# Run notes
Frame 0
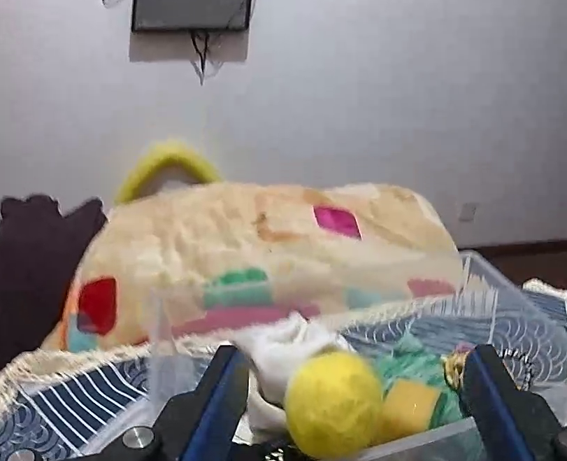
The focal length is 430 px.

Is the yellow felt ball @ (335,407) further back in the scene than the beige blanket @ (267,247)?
no
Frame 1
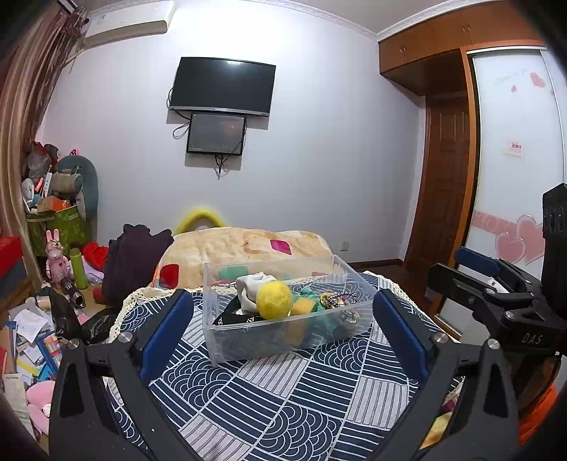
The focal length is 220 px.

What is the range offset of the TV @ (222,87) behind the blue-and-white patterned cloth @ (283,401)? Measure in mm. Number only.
1058
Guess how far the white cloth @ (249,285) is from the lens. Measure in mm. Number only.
261
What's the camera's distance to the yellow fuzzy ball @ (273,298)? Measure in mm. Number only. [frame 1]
236
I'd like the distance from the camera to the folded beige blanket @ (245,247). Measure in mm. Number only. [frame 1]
813
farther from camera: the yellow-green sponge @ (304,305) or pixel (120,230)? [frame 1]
pixel (120,230)
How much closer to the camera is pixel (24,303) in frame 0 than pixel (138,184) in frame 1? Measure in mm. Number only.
732
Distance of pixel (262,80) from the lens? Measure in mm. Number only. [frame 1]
1317
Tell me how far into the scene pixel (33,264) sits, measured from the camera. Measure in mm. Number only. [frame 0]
634
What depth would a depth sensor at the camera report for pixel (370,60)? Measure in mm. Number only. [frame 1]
1556
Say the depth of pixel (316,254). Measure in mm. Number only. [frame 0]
677
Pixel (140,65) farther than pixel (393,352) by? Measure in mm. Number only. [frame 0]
1066
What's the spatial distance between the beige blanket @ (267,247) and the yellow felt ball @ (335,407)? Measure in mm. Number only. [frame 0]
541
